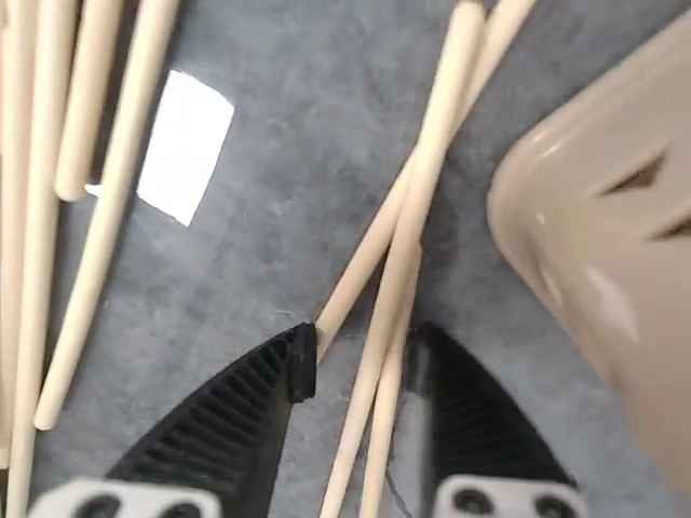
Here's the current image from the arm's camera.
The camera sees the table at <270, 216> at a depth of 10.9 cm.
The z-distance from the camera to pixel <110, 208> is 10.7 cm.
Pixel <224, 503> is at a depth of 7.5 cm.
